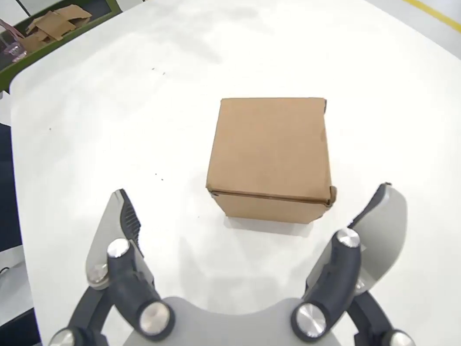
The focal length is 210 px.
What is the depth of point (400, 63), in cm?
26.5
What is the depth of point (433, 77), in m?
0.25
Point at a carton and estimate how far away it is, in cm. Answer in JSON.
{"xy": [271, 157], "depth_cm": 14.4}
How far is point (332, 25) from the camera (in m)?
0.31
